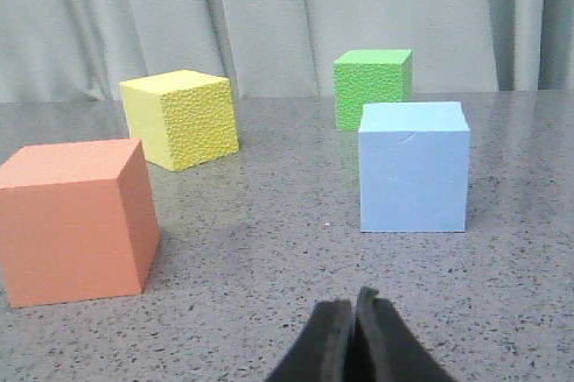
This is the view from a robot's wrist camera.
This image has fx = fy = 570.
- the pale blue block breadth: 59 mm
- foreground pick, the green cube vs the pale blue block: The pale blue block
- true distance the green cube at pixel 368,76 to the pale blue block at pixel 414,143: 197 mm
